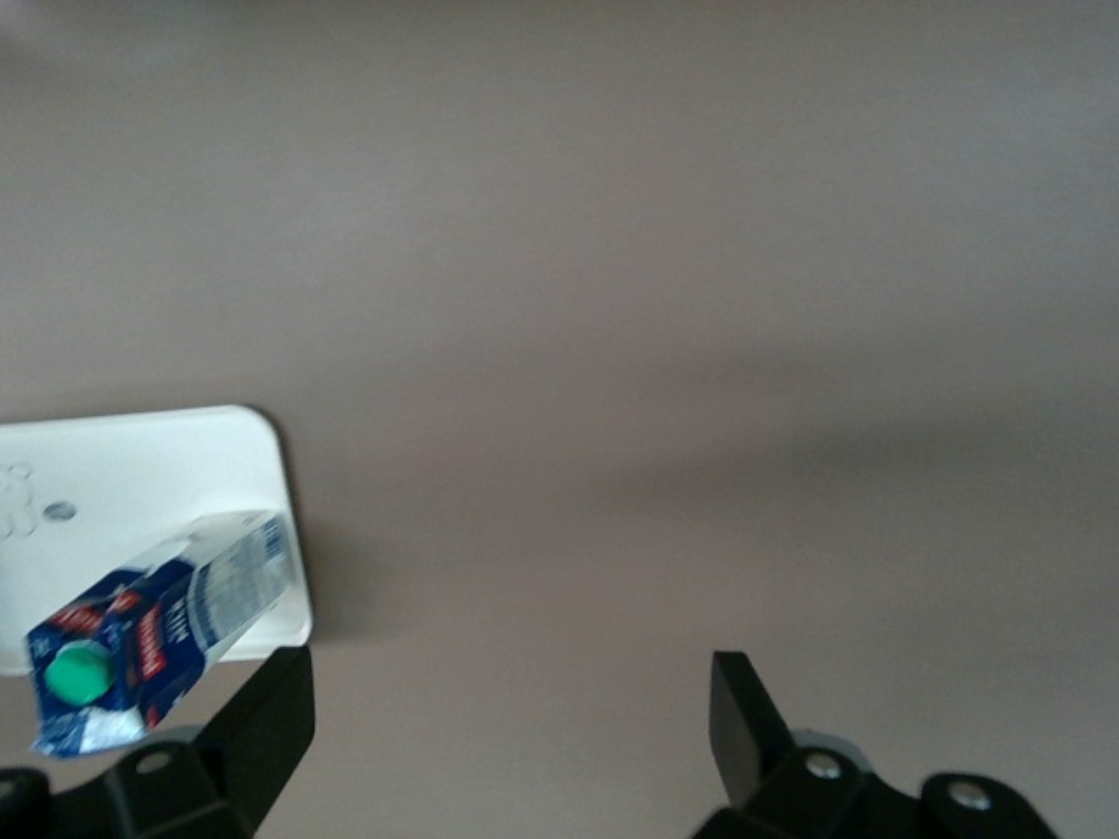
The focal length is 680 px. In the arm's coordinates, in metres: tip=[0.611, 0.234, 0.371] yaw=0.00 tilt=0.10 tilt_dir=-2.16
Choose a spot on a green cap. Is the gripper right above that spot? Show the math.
Green cap: pixel (79, 673)
Going straight down, the gripper lands at: (570, 405)
Error right in the picture ≈ -0.265 m
Error up in the picture ≈ -0.113 m
Picture right, in the arm's axes = (cos(yaw), sin(yaw)) = (cos(0.00), sin(0.00)) = (1.000, 0.000)
Picture up, in the arm's axes = (-sin(yaw), cos(yaw)) = (0.000, 1.000)
Move = error right × picture right + error up × picture up = -0.265 × (1.000, 0.000) + (-0.113) × (0.000, 1.000) = (-0.265, -0.113) m
New position = tip + move = (0.611, 0.234) + (-0.265, -0.113) = (0.346, 0.121) m
Length of the move = √((-0.265)² + (-0.113)²) = 0.288 m
Lined up (within 0.02 m)? 0.288 ≥ 0.02, so no
